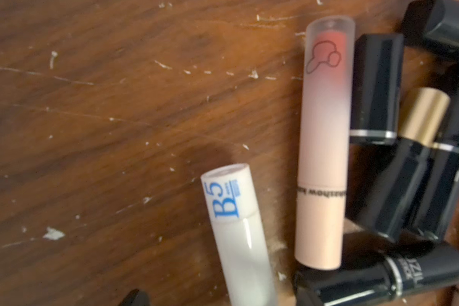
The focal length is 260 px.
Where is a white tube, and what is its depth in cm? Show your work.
Pixel: (243, 271)
Endpoints: (221, 265), (268, 254)
Size in the image = sqrt((268 - 221)**2 + (265 - 254)**2) = 48 px
Real size ~ 1.8 cm
Distance from the camera = focal length * real size / size in the image = 260 * 1.8 / 48 = 9.8 cm
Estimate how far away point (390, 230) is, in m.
0.107
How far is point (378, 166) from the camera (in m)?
0.114
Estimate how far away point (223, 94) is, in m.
0.108
